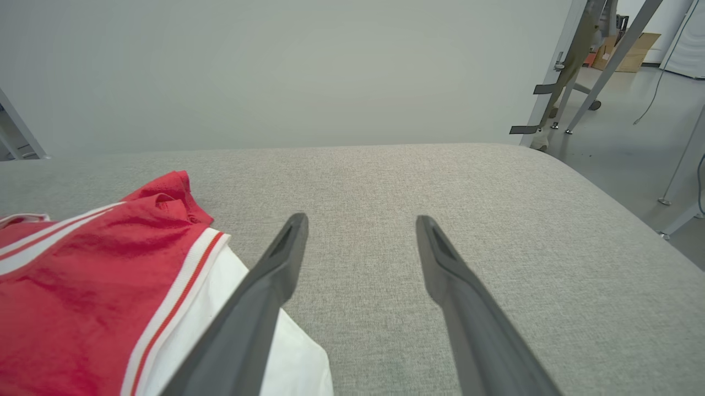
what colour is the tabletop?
light grey
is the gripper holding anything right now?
No, the fingers are open with nothing gripped between them.
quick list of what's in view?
A red and white striped cloth item on a table, two gripper fingers, a pale panel behind, and metal legs, a cardboard box and a cable in the background.
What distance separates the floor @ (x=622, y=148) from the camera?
About 1.332 m
